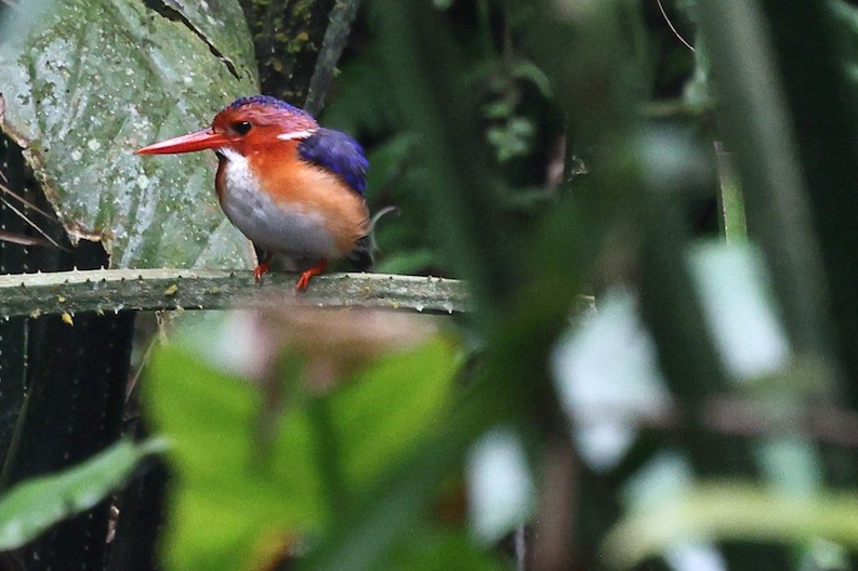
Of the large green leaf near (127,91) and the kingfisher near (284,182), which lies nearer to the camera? The large green leaf
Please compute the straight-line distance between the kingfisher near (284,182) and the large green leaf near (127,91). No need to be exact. Approx. 11 centimeters
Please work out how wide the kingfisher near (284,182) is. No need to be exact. Approx. 4 centimeters
